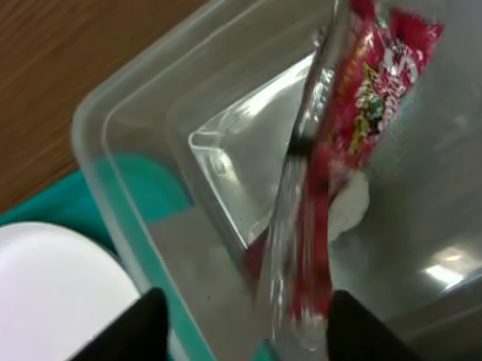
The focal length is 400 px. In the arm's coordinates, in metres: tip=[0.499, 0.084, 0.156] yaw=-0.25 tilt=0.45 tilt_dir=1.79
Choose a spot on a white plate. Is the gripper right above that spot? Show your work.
White plate: pixel (37, 289)
Spot straight below the gripper: (301, 213)
Gap right in the image ~ -0.189 m
Gap up in the image ~ -0.063 m
Image right, in the arm's axes = (cos(yaw), sin(yaw)) = (cos(-0.25), sin(-0.25)) = (0.969, -0.247)
Image up, in the arm's axes = (-sin(yaw), cos(yaw)) = (0.247, 0.969)
Move = gap right * image right + gap up * image up = -0.189 * (0.969, -0.247) + (-0.063) * (0.247, 0.969) = (-0.199, -0.014) m
Target = tip + move = (0.499, 0.084) + (-0.199, -0.014) = (0.300, 0.070) m
Length of the move = sqrt((-0.199)**2 + (-0.014)**2) = 0.199 m
Lined up (within 0.02 m)? 0.199 >= 0.02, so no
